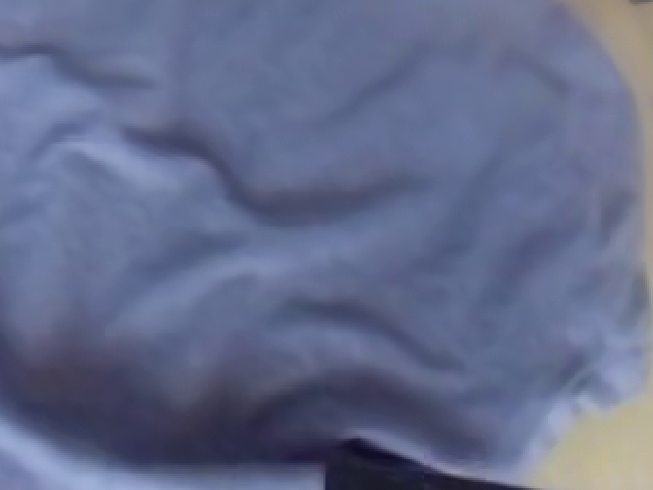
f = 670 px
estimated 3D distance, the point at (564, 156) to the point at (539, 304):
10.2 centimeters
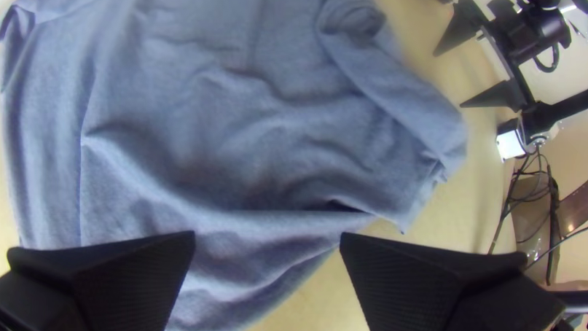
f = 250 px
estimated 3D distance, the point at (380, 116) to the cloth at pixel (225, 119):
16.0 centimeters
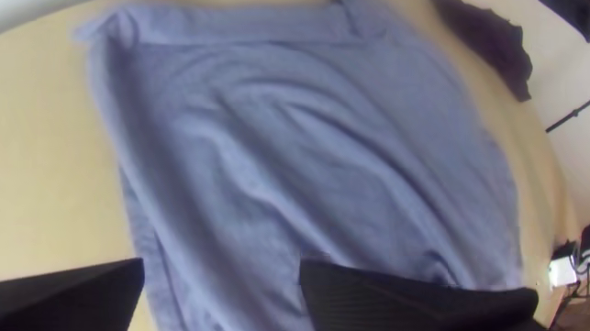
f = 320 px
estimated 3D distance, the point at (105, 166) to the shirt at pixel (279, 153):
16.2 centimeters
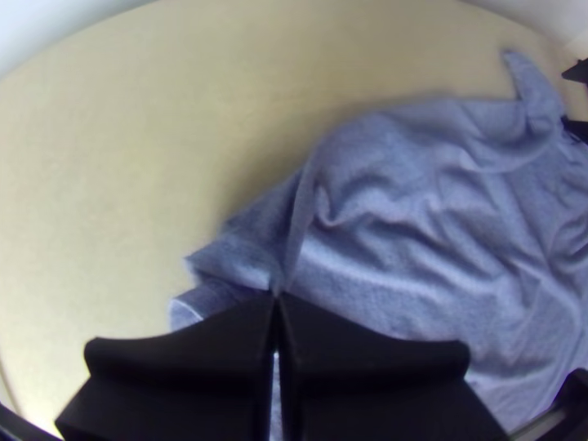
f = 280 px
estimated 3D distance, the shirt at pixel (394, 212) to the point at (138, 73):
20.7 centimeters
